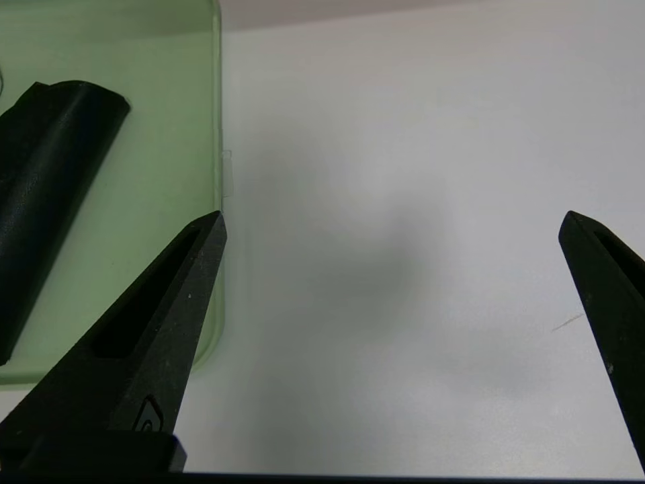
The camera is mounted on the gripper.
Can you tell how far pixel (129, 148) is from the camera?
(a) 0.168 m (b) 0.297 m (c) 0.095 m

b

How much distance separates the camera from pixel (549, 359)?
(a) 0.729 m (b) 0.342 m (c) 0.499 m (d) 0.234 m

d

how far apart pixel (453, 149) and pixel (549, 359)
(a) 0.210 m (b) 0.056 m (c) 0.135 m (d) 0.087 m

c

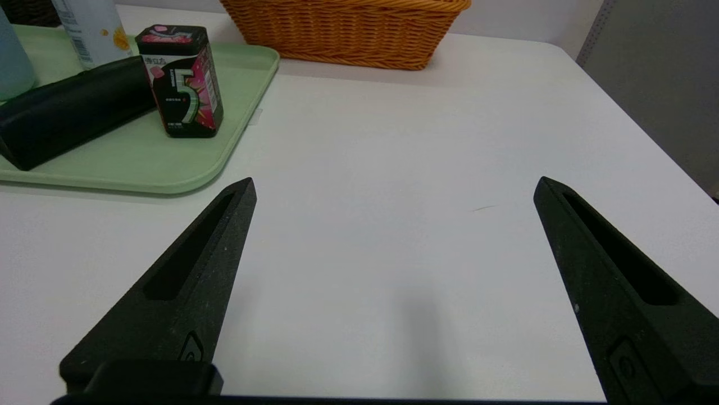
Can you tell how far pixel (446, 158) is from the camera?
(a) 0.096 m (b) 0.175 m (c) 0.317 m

c

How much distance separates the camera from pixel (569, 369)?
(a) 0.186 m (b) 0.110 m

a

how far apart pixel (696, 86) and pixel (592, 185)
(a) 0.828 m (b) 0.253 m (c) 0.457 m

c

